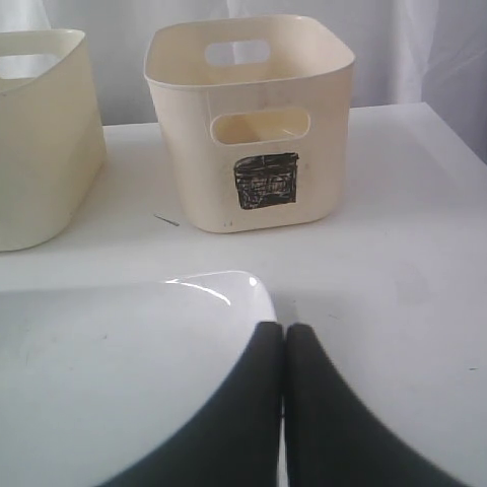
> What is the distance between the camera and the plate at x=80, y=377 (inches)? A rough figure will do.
Depth: 13 in.
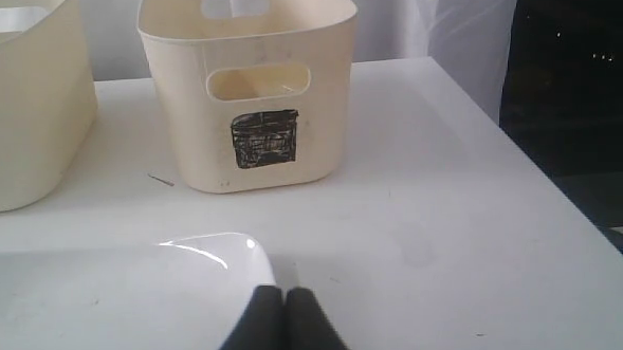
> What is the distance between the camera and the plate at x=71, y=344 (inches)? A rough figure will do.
Depth: 13 in.
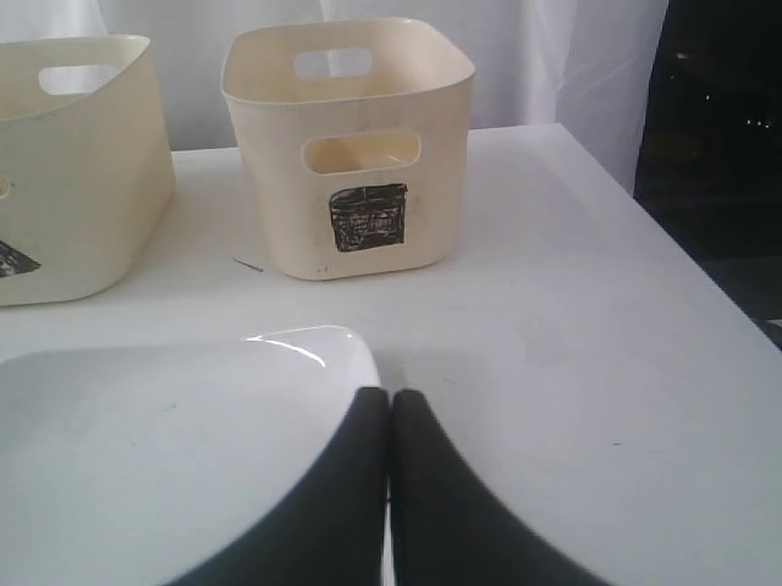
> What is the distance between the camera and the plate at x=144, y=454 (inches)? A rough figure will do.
Depth: 13 in.
